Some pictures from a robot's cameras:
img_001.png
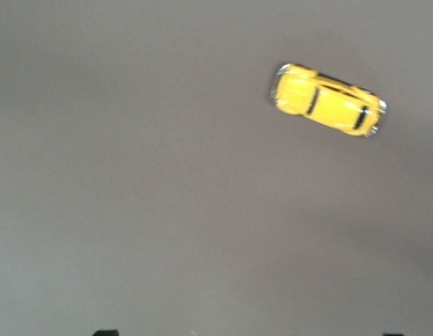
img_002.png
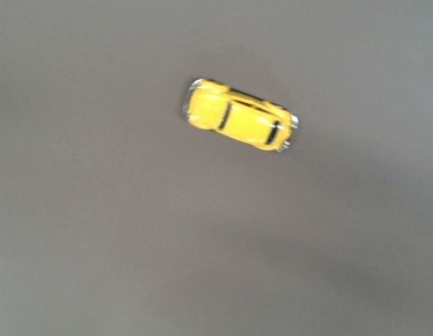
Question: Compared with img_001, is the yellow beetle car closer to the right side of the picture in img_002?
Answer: no

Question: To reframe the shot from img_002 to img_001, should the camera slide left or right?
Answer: left

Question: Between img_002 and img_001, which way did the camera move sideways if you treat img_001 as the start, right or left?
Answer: right

